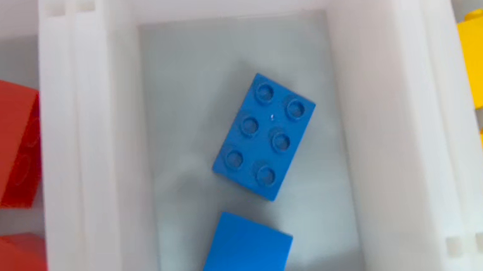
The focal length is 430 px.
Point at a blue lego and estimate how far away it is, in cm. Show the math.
Location: (263, 140)
Edges: (241, 186), (287, 89)
Apparent span = √((287 - 241)² + (186 - 89)²) = 107 px
Real span ≈ 4.7 cm
Distance from the camera = focal length · real span / apparent span = 430 · 4.7 / 107 = 18.9 cm
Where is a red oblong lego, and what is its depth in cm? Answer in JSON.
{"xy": [1, 140], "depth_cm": 17.4}
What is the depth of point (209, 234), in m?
0.206
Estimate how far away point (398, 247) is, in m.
0.170
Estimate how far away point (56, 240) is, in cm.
12.8
